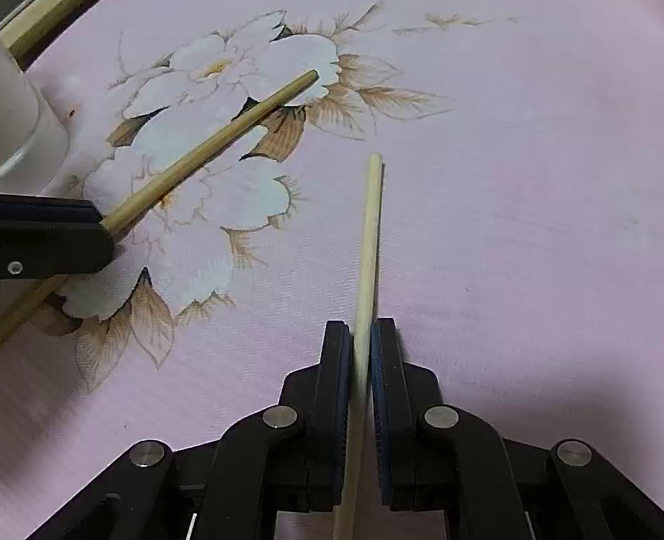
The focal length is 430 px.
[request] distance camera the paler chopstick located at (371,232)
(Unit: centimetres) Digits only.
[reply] 13.8
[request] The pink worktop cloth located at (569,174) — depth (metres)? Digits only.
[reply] 0.133
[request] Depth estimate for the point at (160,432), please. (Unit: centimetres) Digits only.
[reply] 11.9
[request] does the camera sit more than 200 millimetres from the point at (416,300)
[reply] no
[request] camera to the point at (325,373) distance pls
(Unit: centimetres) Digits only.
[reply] 10.0
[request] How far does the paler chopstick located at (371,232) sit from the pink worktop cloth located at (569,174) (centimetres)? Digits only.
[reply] 7.4
